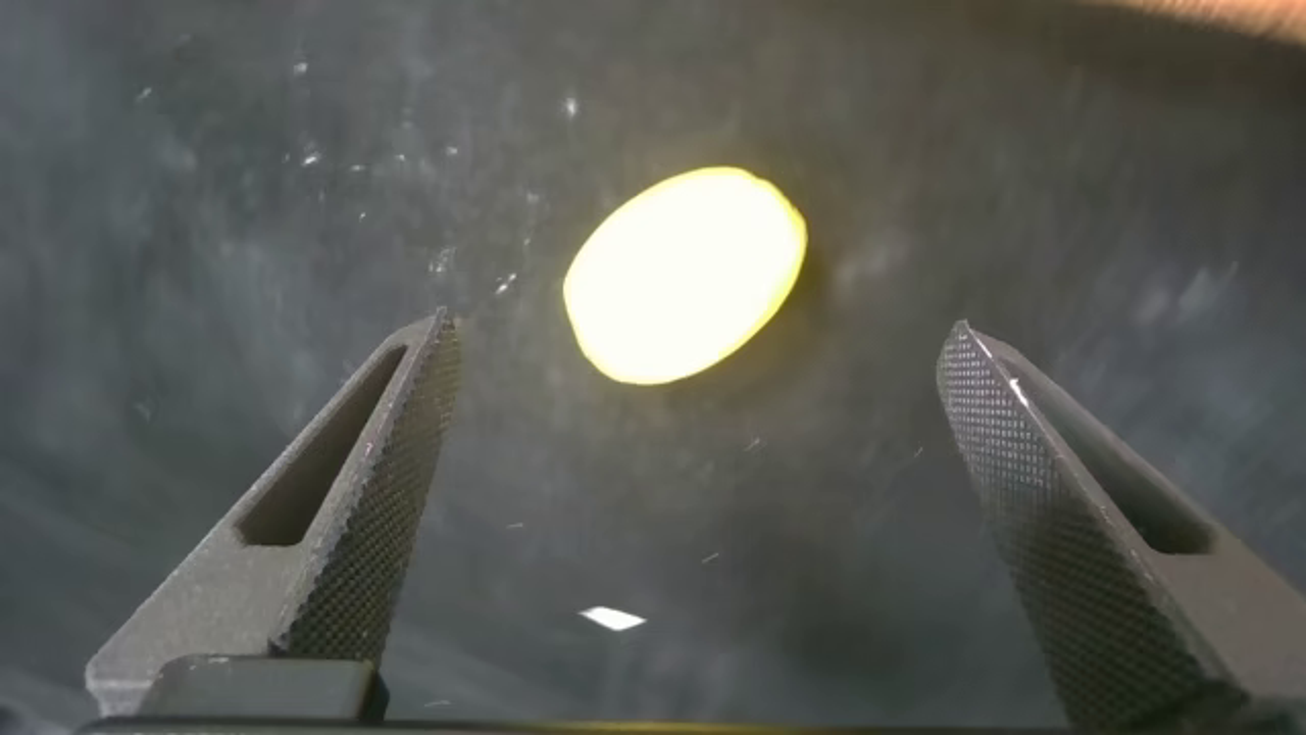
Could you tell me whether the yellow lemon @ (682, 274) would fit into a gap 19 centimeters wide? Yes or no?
Yes
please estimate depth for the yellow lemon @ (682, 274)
That's 206 millimeters.
